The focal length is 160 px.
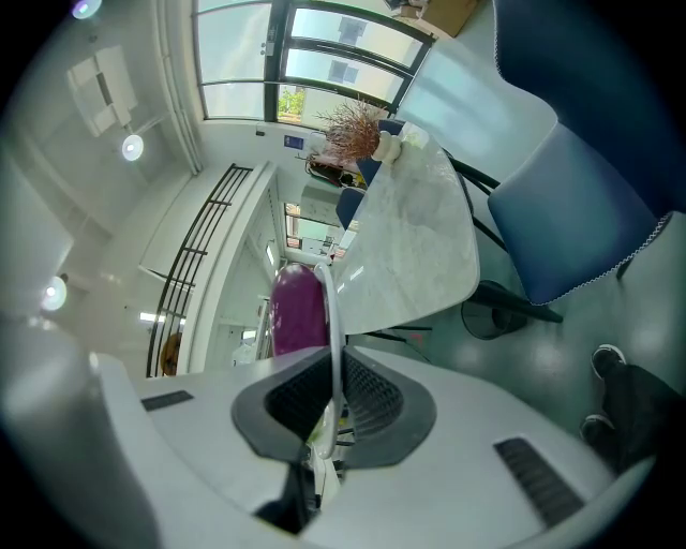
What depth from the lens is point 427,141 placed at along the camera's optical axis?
316 millimetres

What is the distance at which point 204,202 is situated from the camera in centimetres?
298.0

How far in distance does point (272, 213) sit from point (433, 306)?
229.01 inches

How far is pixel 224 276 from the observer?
2.45 metres

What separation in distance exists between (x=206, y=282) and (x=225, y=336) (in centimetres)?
165.1

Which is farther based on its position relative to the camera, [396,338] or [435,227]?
[396,338]

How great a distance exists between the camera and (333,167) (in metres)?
3.08

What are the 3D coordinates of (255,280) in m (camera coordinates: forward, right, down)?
(4.680, -2.698, 0.299)

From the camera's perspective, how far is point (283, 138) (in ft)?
9.52

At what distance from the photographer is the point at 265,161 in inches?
135.25

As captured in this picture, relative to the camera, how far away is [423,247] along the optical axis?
298 mm

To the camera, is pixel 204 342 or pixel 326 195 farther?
pixel 326 195

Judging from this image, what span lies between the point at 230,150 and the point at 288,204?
7.900ft

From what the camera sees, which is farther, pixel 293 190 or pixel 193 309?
pixel 293 190

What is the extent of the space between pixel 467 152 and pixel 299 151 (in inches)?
136.61

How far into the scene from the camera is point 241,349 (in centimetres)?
234.6

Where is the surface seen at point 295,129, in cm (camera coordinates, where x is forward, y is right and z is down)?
(274.6, -101.0, -304.2)

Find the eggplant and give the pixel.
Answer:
(297, 312)
